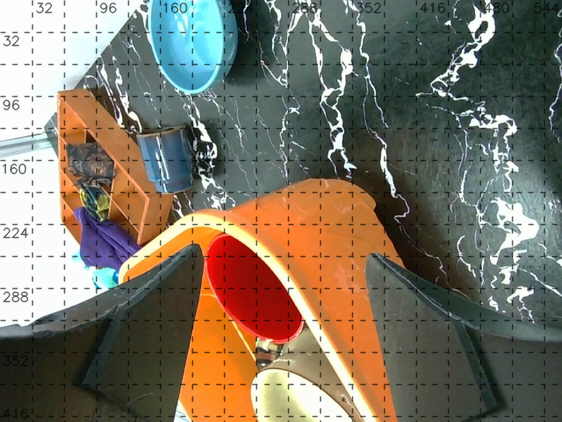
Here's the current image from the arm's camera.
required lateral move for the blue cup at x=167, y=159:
Left
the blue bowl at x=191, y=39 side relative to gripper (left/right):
Left
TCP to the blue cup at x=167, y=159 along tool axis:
10 inches
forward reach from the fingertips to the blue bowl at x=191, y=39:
13 inches
